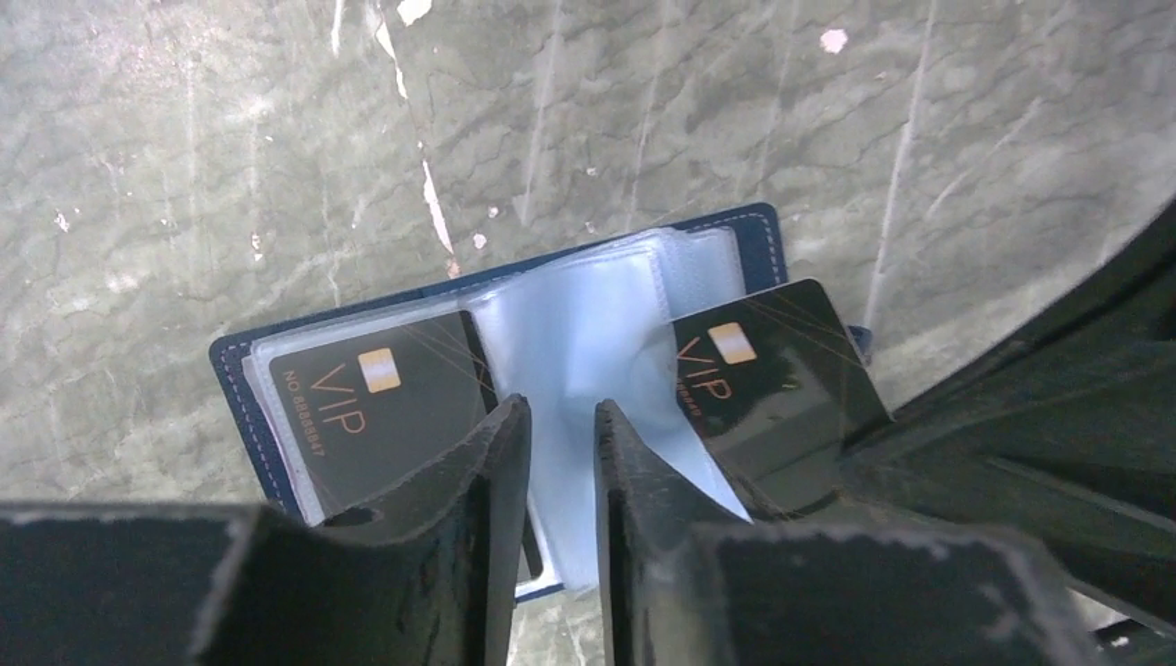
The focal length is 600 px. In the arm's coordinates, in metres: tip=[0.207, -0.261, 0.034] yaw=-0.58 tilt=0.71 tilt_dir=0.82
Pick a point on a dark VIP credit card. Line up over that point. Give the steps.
Dark VIP credit card: at (386, 391)
Going straight down, the gripper lands at: (555, 388)
Error right in the picture ≈ -0.045 m
Error up in the picture ≈ 0.000 m
Picture right, in the arm's axes = (cos(yaw), sin(yaw)) = (cos(-0.58), sin(-0.58)) = (0.836, -0.548)
Picture up, in the arm's axes = (-sin(yaw), cos(yaw)) = (0.548, 0.836)
Move = error right × picture right + error up × picture up = -0.045 × (0.836, -0.548) + 0.000 × (0.548, 0.836) = (-0.038, 0.025) m
Target = tip + move = (0.207, -0.261) + (-0.038, 0.025) = (0.169, -0.236) m
Length of the move = √((-0.038)² + 0.025²) = 0.045 m
Lined up before the move (within 0.02 m)? 0.045 ≥ 0.02, so no
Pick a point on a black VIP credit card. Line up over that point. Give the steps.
Black VIP credit card: at (777, 396)
Going straight down, the gripper lands at: (555, 388)
Error right in the picture ≈ 0.053 m
Error up in the picture ≈ 0.003 m
Picture right, in the arm's axes = (cos(yaw), sin(yaw)) = (cos(-0.58), sin(-0.58)) = (0.836, -0.548)
Picture up, in the arm's axes = (-sin(yaw), cos(yaw)) = (0.548, 0.836)
Move = error right × picture right + error up × picture up = 0.053 × (0.836, -0.548) + 0.003 × (0.548, 0.836) = (0.046, -0.027) m
Target = tip + move = (0.207, -0.261) + (0.046, -0.027) = (0.253, -0.288) m
Length of the move = √(0.046² + (-0.027)²) = 0.053 m
Lined up before the move (within 0.02 m)? 0.053 ≥ 0.02, so no
